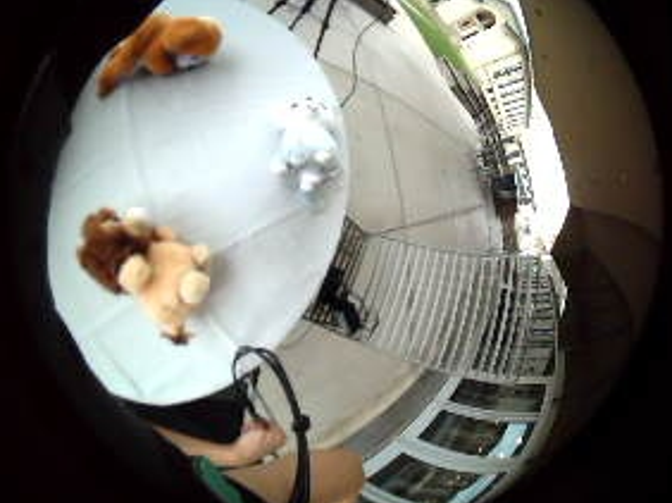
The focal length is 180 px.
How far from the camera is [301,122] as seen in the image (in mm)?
204

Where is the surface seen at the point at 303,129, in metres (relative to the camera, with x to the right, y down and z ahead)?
(-0.042, -0.160, 0.203)

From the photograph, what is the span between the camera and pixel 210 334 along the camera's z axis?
0.626 ft

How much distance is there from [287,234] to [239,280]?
88 millimetres

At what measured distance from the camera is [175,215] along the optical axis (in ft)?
0.519

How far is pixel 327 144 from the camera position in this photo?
0.212 meters

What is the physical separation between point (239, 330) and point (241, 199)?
17.3 cm

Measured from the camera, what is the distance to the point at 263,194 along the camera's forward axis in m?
0.218

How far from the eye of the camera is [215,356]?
7.65 inches

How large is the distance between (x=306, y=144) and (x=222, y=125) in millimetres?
118

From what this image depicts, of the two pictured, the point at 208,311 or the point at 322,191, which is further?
the point at 322,191

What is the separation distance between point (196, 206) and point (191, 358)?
200 millimetres

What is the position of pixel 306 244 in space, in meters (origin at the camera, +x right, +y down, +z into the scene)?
(-0.044, -0.010, 0.262)

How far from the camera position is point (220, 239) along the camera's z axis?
0.193 metres

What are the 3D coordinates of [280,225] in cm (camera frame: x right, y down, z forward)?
(-7.6, -3.5, 23.6)

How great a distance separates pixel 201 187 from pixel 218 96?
13.7cm

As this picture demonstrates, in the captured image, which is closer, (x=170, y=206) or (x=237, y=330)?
(x=170, y=206)

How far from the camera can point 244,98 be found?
18.2 cm

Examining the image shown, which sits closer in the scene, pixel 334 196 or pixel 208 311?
pixel 208 311

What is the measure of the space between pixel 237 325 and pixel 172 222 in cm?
15.1

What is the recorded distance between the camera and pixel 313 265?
27.3 centimetres
